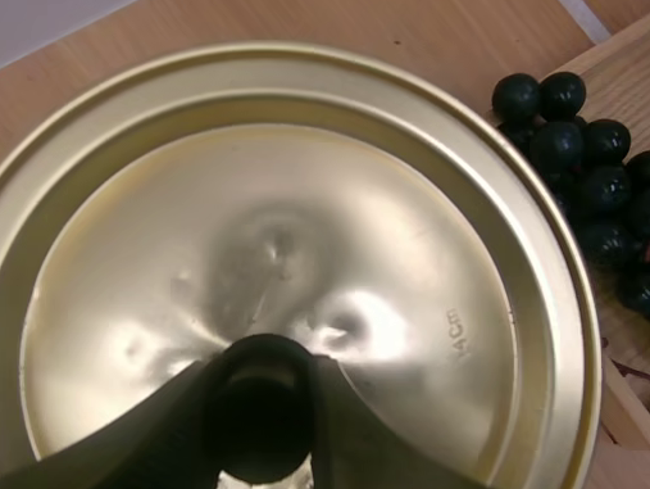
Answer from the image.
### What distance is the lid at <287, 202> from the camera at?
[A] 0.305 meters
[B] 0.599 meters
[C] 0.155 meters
C

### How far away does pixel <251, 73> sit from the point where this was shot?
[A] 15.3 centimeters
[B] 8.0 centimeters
A

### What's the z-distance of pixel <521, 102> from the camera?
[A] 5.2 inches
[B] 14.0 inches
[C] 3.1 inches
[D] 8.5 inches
D

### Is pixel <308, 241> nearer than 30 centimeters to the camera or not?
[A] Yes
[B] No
A

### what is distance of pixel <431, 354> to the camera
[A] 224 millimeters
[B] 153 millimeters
B

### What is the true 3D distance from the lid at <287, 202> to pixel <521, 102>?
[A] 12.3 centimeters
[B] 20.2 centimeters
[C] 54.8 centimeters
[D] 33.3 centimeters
A

